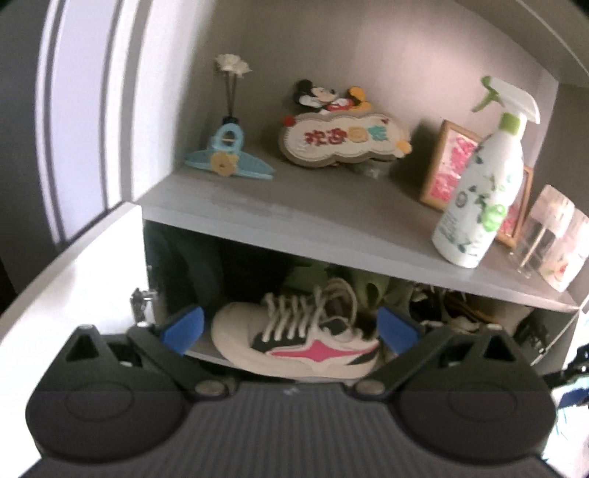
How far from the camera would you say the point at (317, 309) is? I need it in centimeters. 35.3 cm.
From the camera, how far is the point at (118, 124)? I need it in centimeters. 18.6 cm.
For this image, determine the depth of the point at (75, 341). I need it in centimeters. 6.8 cm.
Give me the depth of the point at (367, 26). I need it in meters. 0.382 m.
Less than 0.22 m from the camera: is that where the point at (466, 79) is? No.
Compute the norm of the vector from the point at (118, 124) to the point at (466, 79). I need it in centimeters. 61.6 cm.
